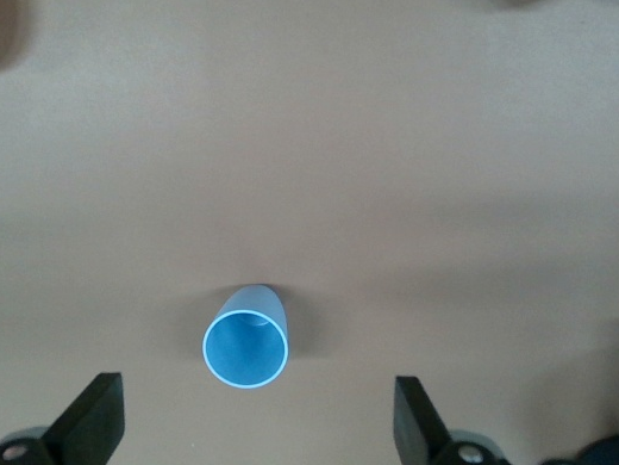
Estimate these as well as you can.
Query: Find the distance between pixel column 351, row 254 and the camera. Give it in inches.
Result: It's 20.2 inches away.
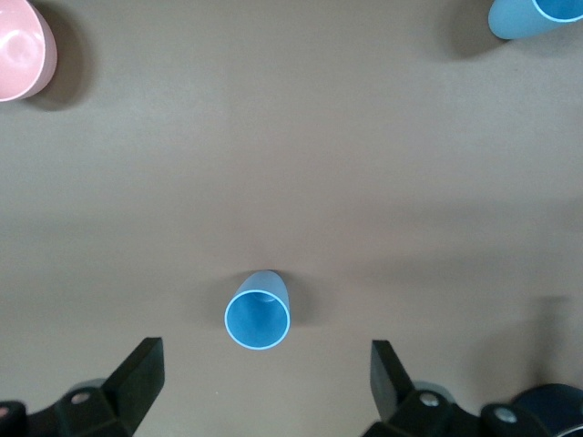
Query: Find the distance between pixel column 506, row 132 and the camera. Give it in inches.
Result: It's 18.5 inches away.
